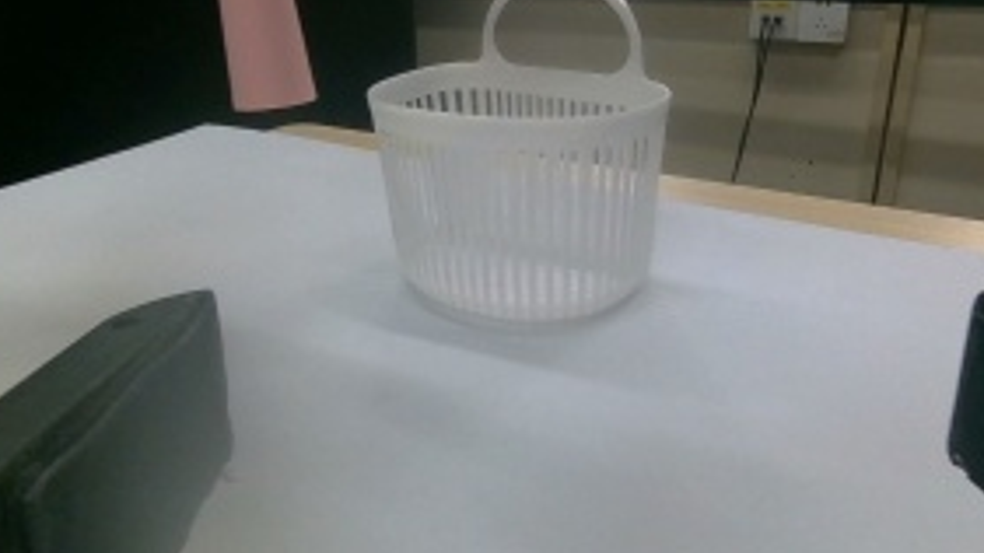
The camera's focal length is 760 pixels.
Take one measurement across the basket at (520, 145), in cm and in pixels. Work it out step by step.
Actual size: about 12.3 cm
Opposite edges: (386, 177), (662, 125)
Size in pixels = sqrt((662 - 386)^2 + (177 - 125)^2) = 281 px
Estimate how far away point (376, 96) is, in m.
0.35
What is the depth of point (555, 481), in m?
0.25
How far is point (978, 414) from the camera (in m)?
0.09
